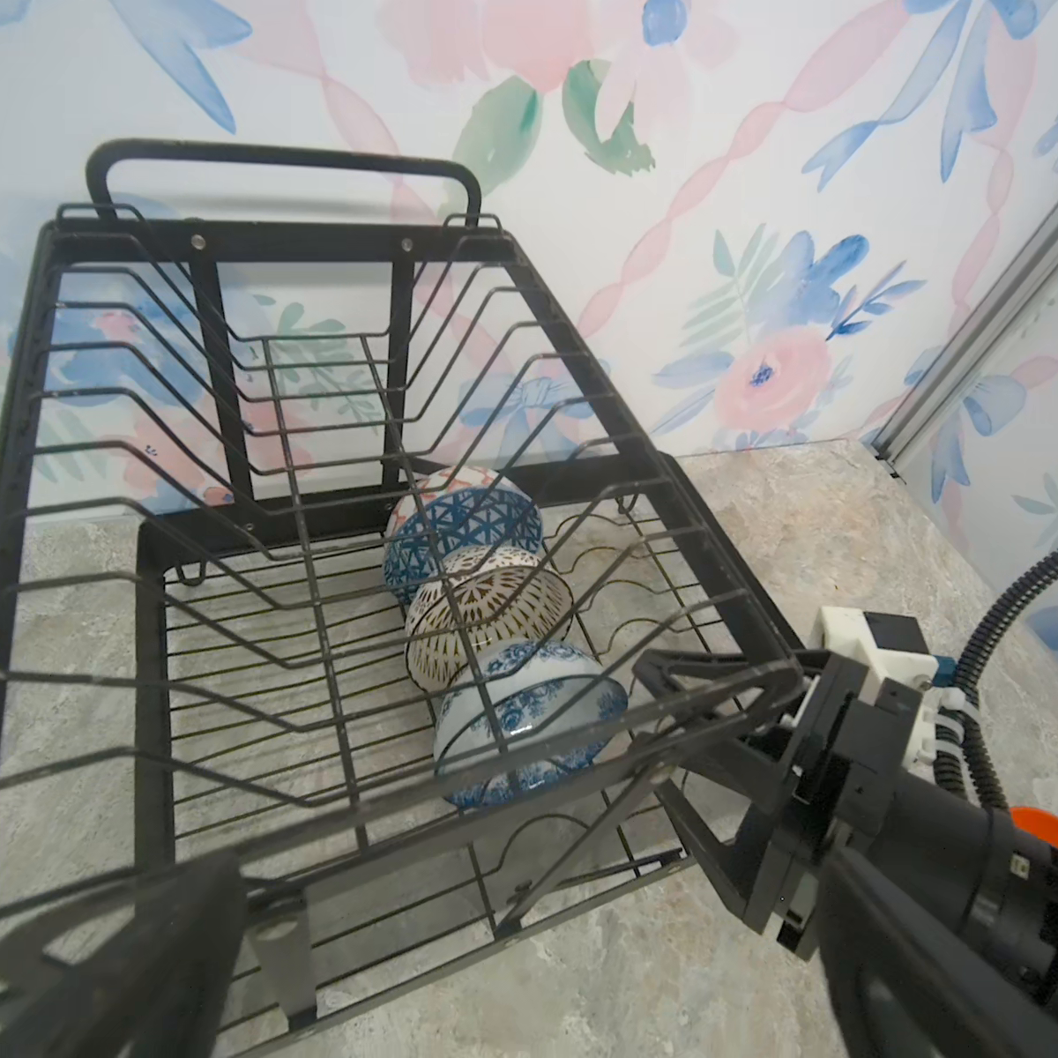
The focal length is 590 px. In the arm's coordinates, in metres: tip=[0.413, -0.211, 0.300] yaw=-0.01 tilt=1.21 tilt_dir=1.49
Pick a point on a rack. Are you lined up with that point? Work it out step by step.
Rack: pixel (0, 512)
Spot straight below the gripper: (415, 1047)
Gap right in the picture ≈ -0.137 m
Gap up in the picture ≈ 0.089 m
Picture right, in the arm's axes = (cos(yaw), sin(yaw)) = (cos(-0.01), sin(-0.01)) = (1.000, -0.010)
Picture up, in the arm's axes = (-sin(yaw), cos(yaw)) = (0.010, 1.000)
Move = gap right × picture right + gap up × picture up = -0.137 × (1.000, -0.010) + 0.089 × (0.010, 1.000) = (-0.136, 0.090) m
Goal = tip + move = (0.413, -0.211) + (-0.136, 0.090) = (0.277, -0.121) m
Length of the move = √((-0.136)² + 0.090²) = 0.163 m
Lined up (within 0.02 m)? 0.163 ≥ 0.02, so no
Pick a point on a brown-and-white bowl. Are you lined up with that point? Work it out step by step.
Brown-and-white bowl: pixel (485, 614)
Spot straight below the gripper: (415, 1047)
Gap right in the picture ≈ 0.013 m
Gap up in the picture ≈ 0.183 m
Picture right, in the arm's axes = (cos(yaw), sin(yaw)) = (cos(-0.01), sin(-0.01)) = (1.000, -0.010)
Picture up, in the arm's axes = (-sin(yaw), cos(yaw)) = (0.010, 1.000)
Move = gap right × picture right + gap up × picture up = 0.013 × (1.000, -0.010) + 0.183 × (0.010, 1.000) = (0.015, 0.183) m
Goal = tip + move = (0.413, -0.211) + (0.015, 0.183) = (0.428, -0.028) m
Length of the move = √(0.015² + 0.183²) = 0.184 m
Lined up (within 0.02 m)? 0.184 ≥ 0.02, so no
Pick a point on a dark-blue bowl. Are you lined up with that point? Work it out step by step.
Dark-blue bowl: pixel (463, 532)
Spot straight below the gripper: (415, 1047)
Gap right in the picture ≈ -0.004 m
Gap up in the picture ≈ 0.235 m
Picture right, in the arm's axes = (cos(yaw), sin(yaw)) = (cos(-0.01), sin(-0.01)) = (1.000, -0.010)
Picture up, in the arm's axes = (-sin(yaw), cos(yaw)) = (0.010, 1.000)
Move = gap right × picture right + gap up × picture up = -0.004 × (1.000, -0.010) + 0.235 × (0.010, 1.000) = (-0.002, 0.235) m
Goal = tip + move = (0.413, -0.211) + (-0.002, 0.235) = (0.411, 0.024) m
Length of the move = √((-0.002)² + 0.235²) = 0.235 m
Lined up (within 0.02 m)? 0.235 ≥ 0.02, so no
